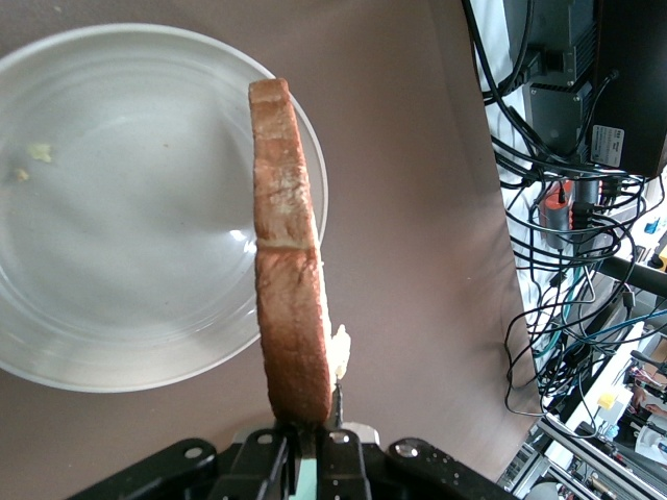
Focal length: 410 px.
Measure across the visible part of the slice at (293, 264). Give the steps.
Physical size ~ 12.0 cm
Edges: (266, 80), (317, 423)
Apparent size = sqrt((317 - 266)**2 + (423 - 80)**2) = 347 px
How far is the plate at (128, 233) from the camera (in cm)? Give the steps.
Physical size ~ 19.3 cm
Edges: (136, 24), (136, 389)
Apparent size = 389 - 24 = 365 px
Depth = focal length * physical size / apparent size = 410 * 19.3 / 365 = 21.7 cm
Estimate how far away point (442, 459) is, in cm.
10.5
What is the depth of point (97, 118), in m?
0.187
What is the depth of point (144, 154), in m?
0.209
